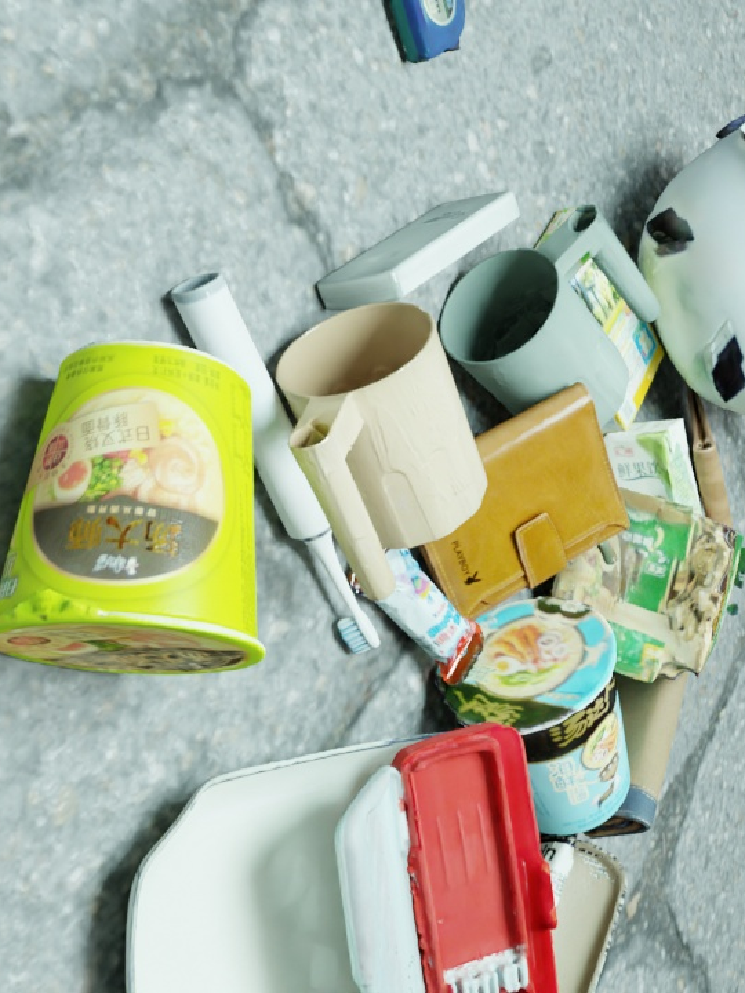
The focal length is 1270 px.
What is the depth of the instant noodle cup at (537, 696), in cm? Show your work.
Opposite edges: (540, 597), (542, 835)
Physical span ≈ 14.7 cm
Span in pixels = √((542 - 540)² + (835 - 597)²) = 238 px
Depth = focal length · physical span / span in pixels = 1270 · 14.7 / 238 = 78.4 cm
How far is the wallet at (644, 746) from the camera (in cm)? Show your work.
Opposite edges: (652, 682), (623, 836)
Physical span ≈ 10.5 cm
Span in pixels = √((652 - 623)² + (836 - 682)²) = 157 px
Depth = focal length · physical span / span in pixels = 1270 · 10.5 / 157 = 84.9 cm
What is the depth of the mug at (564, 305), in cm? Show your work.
Opposite edges: (507, 250), (623, 429)
Physical span ≈ 13.4 cm
Span in pixels = √((623 - 507)² + (429 - 250)²) = 213 px
Depth = focal length · physical span / span in pixels = 1270 · 13.4 / 213 = 79.9 cm
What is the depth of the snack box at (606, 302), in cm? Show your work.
Opposite edges: (556, 211), (639, 408)
Physical span ≈ 15.1 cm
Span in pixels = √((639 - 556)² + (408 - 211)²) = 214 px
Depth = focal length · physical span / span in pixels = 1270 · 15.1 / 214 = 89.6 cm
